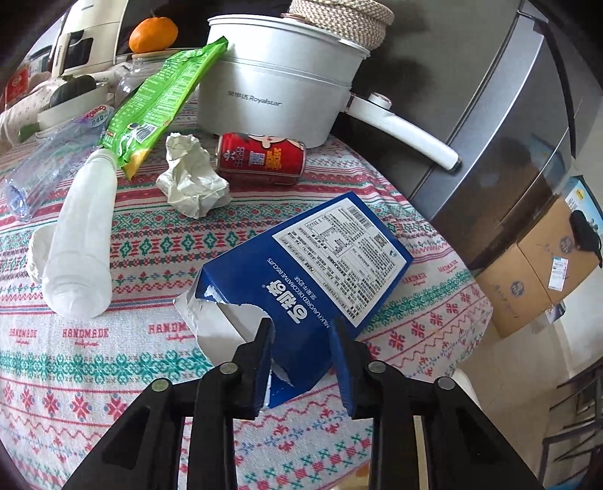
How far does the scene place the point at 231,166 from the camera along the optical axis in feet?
0.63

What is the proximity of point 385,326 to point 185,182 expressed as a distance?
188 millimetres

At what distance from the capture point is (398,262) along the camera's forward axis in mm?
172

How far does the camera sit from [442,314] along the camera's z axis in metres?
0.19

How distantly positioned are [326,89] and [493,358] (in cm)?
99.9

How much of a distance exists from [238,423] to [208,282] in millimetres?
79

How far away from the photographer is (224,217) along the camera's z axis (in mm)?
189

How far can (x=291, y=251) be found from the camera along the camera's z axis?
5.29 inches

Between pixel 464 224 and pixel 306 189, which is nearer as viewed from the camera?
pixel 306 189

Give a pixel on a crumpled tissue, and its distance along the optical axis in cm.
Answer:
(190, 181), 14.9 cm

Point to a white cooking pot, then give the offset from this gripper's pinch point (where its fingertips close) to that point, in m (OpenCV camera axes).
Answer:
(271,79), offset (-0.035, -0.236, 0.059)

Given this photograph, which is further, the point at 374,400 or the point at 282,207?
the point at 282,207

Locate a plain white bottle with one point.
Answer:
[78, 245]

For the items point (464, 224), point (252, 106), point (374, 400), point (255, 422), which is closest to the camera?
point (374, 400)

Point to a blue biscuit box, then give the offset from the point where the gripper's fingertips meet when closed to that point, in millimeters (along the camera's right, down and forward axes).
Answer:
(312, 272), offset (5, -32, 5)

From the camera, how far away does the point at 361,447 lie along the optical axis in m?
0.11

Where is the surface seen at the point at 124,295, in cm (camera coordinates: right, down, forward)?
(-11.9, 2.0, 12.0)

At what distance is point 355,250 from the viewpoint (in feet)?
0.51

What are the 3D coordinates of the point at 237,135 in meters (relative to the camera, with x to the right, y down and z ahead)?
(-0.062, -0.121, 0.187)

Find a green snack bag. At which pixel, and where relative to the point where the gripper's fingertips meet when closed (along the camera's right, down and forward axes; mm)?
(158, 98), offset (-170, -231, 49)

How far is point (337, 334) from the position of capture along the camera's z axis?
0.10 meters

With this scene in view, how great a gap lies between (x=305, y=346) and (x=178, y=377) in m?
0.07

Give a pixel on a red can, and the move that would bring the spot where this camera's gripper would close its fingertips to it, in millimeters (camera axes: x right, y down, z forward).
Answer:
(261, 159), offset (-39, -134, 67)
